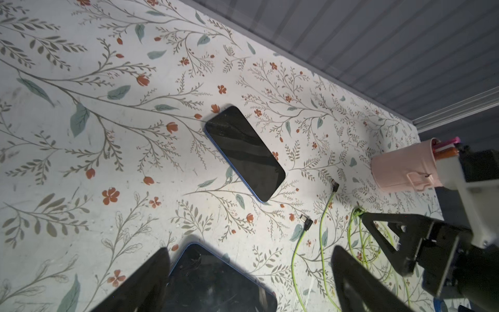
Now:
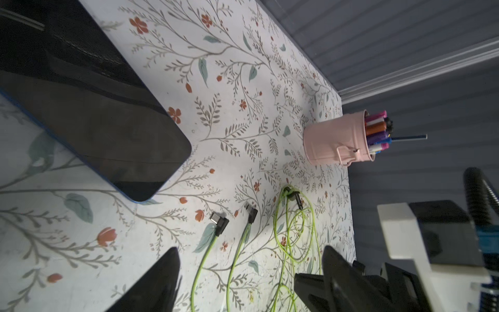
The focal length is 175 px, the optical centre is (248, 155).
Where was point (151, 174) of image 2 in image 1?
[267, 188]
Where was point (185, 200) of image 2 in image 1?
[283, 206]
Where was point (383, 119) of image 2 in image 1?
[453, 145]
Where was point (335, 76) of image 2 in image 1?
[404, 107]
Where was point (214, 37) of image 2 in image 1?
[293, 107]
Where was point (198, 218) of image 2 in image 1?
[291, 219]
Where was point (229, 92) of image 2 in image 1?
[304, 138]
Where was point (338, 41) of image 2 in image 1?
[398, 80]
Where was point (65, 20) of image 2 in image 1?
[235, 119]
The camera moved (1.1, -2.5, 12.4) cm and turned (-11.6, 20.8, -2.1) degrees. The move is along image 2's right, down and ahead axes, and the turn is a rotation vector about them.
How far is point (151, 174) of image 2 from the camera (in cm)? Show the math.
In image 1: (267, 188)
Lens distortion: small
Without the rotation = (267, 188) rotated by (11.6, -20.8, 2.1) degrees = (202, 152)
Parallax in x = 202 - 151 = 51 px
Pixels from centre = 202 - 248 = -46 px
Depth = (focal length * move right - pixels from centre * move ahead) / parallax = (175 * 1.1 - (-46) * 12.4) / 51 = (192.5 - (-570.4)) / 51 = 762.9 / 51 = 15.0 cm
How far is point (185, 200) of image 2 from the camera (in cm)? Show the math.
In image 1: (283, 206)
Lens distortion: small
Without the rotation = (283, 206) rotated by (11.6, -20.8, 2.1) degrees = (217, 169)
Parallax in x = 217 - 185 = 32 px
Pixels from centre = 217 - 248 = -31 px
Depth = (focal length * move right - pixels from centre * move ahead) / parallax = (175 * 1.1 - (-31) * 12.4) / 32 = (192.5 - (-384.4)) / 32 = 576.9 / 32 = 18.0 cm
